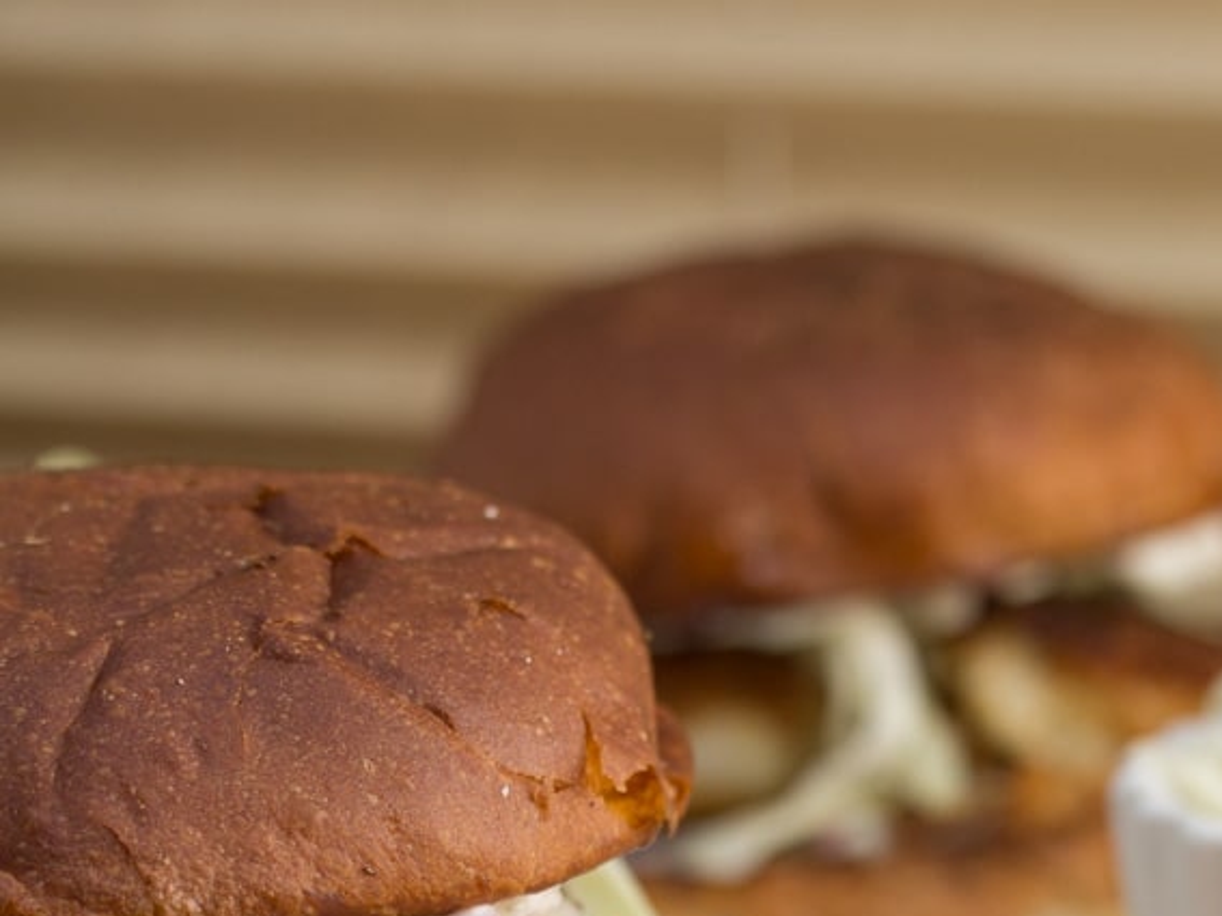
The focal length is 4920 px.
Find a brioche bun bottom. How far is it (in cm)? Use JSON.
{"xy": [925, 897], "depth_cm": 53.9}
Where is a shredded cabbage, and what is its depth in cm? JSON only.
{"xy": [852, 744], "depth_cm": 55.3}
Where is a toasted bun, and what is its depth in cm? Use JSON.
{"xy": [841, 425], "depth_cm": 56.1}
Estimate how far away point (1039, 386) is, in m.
0.568
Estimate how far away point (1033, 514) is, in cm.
55.9
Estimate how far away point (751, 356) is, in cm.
57.7
